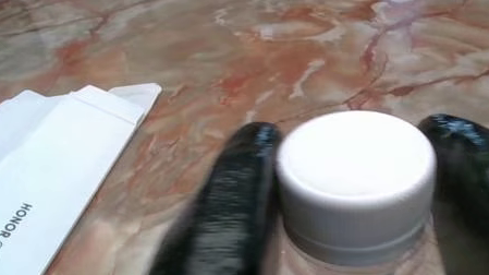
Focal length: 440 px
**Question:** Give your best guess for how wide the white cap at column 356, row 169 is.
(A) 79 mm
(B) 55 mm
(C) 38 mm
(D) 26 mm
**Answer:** D

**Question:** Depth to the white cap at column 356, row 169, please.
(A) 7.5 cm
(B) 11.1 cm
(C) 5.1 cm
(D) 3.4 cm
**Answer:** A

